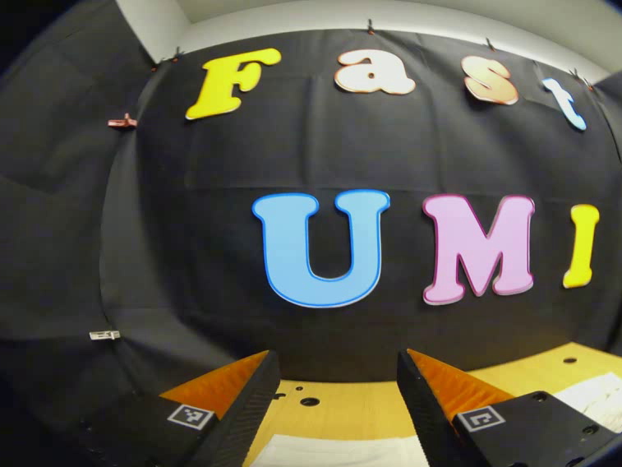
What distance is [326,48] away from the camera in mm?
655

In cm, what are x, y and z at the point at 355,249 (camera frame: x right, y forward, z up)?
(10.0, 58.8, -4.1)

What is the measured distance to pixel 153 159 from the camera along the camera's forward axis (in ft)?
2.234

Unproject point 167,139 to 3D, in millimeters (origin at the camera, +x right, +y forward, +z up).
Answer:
(-456, 682, 326)

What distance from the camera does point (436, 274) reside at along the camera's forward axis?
1.853ft

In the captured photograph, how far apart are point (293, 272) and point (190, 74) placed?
862mm

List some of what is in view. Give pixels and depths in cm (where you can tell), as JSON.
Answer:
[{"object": "wooden table", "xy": [358, 413], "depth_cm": 49.4}, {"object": "trousers", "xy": [609, 399]}]

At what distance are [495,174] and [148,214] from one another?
98.0 centimetres

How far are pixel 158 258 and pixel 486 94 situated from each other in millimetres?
1120

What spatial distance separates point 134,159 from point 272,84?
515 millimetres

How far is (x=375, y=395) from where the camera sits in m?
0.575

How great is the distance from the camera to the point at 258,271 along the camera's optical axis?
627mm

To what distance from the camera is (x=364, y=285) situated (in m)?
0.585

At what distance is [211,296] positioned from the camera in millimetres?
643

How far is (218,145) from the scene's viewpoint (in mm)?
655
